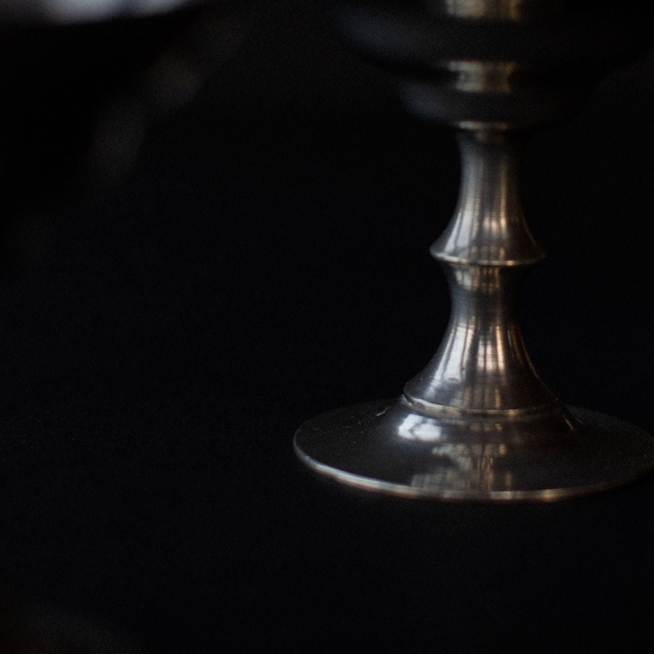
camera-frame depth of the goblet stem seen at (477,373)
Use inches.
The depth is 23.9 in.
